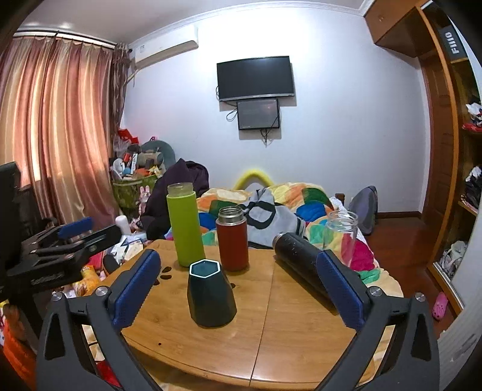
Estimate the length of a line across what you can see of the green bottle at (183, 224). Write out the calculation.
Real size ≈ 6.0 cm
Endpoints: (171, 226), (199, 222)
Apparent size = √((199 - 171)² + (226 - 222)²) = 28 px
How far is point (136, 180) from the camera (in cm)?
168.7
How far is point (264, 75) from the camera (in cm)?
148.8
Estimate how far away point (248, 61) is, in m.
1.466
